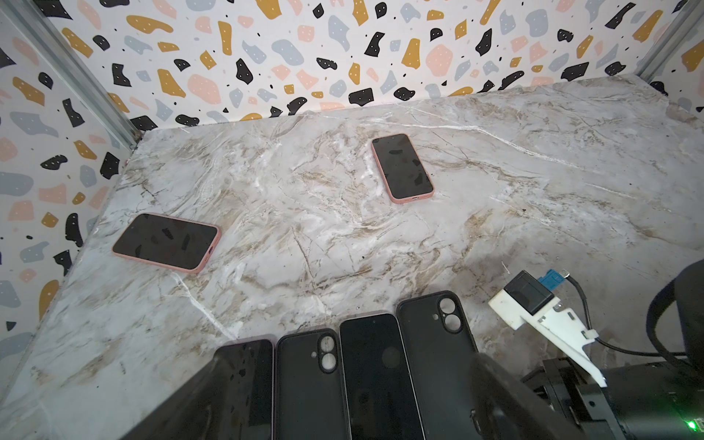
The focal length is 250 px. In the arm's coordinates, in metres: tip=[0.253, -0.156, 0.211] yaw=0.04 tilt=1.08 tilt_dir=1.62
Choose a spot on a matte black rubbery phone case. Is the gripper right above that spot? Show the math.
Matte black rubbery phone case: pixel (433, 343)
Spot straight below the gripper: (347, 403)
Error right in the image ≈ 0.100 m
Error up in the image ≈ 0.052 m
Image right, in the arm's axes = (cos(yaw), sin(yaw)) = (cos(0.04), sin(0.04)) = (0.999, 0.040)
Image up, in the arm's axes = (-sin(yaw), cos(yaw)) = (-0.040, 0.999)
Move = error right × image right + error up × image up = 0.100 × (0.999, 0.040) + 0.052 × (-0.040, 0.999) = (0.098, 0.056) m
New position = tip + move = (0.253, -0.156) + (0.098, 0.056) = (0.351, -0.100) m
Length of the move = √(0.098² + 0.056²) = 0.113 m
Lined up (within 0.02 m)? 0.113 ≥ 0.02, so no
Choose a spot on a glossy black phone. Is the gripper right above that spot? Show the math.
Glossy black phone: pixel (375, 366)
Spot straight below the gripper: (347, 403)
Error right in the image ≈ 0.031 m
Error up in the image ≈ 0.031 m
Image right, in the arm's axes = (cos(yaw), sin(yaw)) = (cos(0.04), sin(0.04)) = (0.999, 0.040)
Image up, in the arm's axes = (-sin(yaw), cos(yaw)) = (-0.040, 0.999)
Move = error right × image right + error up × image up = 0.031 × (0.999, 0.040) + 0.031 × (-0.040, 0.999) = (0.030, 0.032) m
New position = tip + move = (0.253, -0.156) + (0.030, 0.032) = (0.283, -0.124) m
Length of the move = √(0.030² + 0.032²) = 0.044 m
Lined up (within 0.02 m)? 0.044 ≥ 0.02, so no
